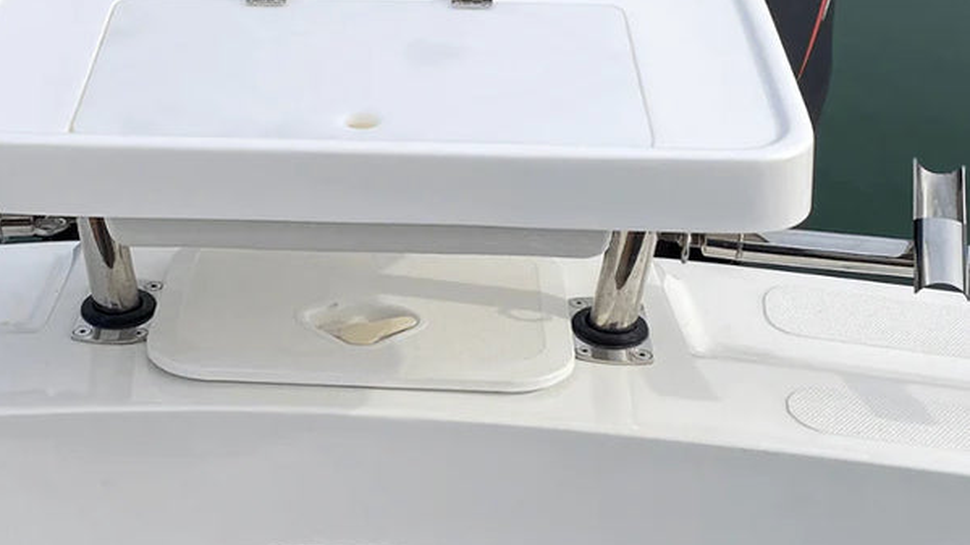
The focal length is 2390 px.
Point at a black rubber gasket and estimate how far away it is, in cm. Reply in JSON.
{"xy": [608, 333], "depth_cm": 228.9}
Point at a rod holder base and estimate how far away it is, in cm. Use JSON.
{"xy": [608, 338], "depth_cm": 228.6}
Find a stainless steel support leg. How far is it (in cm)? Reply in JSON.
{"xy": [616, 304], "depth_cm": 226.9}
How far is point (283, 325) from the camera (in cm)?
225.1
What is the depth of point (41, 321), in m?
2.335
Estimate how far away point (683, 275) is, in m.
2.474
